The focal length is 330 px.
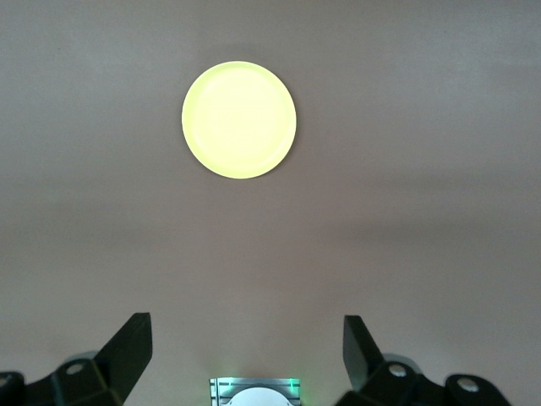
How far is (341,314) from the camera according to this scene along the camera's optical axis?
64.6 centimetres

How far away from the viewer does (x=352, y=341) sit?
5.10 inches

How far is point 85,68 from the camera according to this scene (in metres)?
0.524

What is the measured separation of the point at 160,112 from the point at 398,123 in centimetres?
39.7

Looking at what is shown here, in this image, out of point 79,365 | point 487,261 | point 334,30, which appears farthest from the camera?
point 487,261

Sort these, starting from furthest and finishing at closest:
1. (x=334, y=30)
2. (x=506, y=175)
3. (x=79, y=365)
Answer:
(x=506, y=175)
(x=334, y=30)
(x=79, y=365)

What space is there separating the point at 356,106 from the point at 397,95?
0.069 meters

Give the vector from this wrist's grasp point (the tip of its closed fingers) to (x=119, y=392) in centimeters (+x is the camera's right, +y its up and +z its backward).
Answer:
(-4.5, -0.8, 4.6)

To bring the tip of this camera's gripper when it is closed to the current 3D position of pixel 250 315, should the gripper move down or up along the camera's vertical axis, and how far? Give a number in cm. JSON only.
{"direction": "down", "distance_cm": 16.2}

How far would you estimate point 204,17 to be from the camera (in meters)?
0.502

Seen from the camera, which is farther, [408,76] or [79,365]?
[408,76]

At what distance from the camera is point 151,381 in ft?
2.295

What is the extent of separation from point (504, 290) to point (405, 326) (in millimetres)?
199

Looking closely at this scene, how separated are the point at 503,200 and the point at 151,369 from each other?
76.6 centimetres

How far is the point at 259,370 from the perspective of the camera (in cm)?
68.7

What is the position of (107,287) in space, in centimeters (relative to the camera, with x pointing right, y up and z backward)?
(-32.2, -16.2, -63.5)

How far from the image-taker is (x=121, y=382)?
119 millimetres

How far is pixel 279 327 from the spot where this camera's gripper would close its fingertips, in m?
0.528

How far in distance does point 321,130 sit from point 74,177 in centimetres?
43.9

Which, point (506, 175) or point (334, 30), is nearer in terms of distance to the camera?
point (334, 30)

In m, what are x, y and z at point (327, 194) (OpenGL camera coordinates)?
(0.097, 0.017, -0.579)

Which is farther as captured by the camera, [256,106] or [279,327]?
[279,327]

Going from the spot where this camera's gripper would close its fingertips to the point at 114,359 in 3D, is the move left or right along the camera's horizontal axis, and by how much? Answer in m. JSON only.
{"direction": "left", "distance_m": 0.045}

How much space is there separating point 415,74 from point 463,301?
43.8 cm

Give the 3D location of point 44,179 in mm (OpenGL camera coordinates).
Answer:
(-405, 44, -576)

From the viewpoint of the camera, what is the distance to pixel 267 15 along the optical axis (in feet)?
1.640

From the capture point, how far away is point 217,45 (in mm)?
513
